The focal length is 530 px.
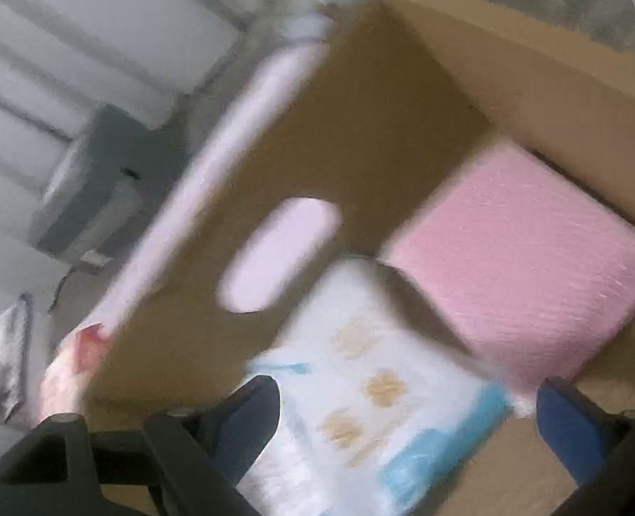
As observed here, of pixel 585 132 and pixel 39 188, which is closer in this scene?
pixel 585 132

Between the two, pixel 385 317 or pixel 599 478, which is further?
pixel 385 317

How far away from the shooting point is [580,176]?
0.205 m

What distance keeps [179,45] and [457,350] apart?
6.927ft

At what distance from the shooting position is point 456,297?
0.210 meters

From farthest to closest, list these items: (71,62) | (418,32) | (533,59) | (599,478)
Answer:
(71,62)
(418,32)
(533,59)
(599,478)

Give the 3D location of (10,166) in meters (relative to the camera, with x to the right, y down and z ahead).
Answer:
(-1.425, -0.415, 2.114)

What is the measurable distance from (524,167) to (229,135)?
0.385 meters

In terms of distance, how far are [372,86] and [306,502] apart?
20.4 cm

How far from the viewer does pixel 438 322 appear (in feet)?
0.796

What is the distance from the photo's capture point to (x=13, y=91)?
1.911 m

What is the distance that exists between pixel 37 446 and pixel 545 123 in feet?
0.625

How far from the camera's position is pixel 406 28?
217 millimetres

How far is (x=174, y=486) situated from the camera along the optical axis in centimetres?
7.2

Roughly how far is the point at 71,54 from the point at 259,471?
2.130 metres

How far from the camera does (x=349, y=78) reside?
0.739 ft

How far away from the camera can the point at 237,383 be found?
1.025 feet

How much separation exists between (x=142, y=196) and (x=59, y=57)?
0.810 metres

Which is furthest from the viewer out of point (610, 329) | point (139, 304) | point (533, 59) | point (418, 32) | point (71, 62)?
point (71, 62)

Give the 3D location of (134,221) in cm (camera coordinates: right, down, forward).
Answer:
(-64.8, -12.8, 178.5)

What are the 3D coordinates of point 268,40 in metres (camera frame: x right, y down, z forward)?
(-0.203, -0.801, 1.849)

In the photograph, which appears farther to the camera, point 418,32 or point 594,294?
point 418,32

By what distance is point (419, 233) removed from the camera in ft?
0.764
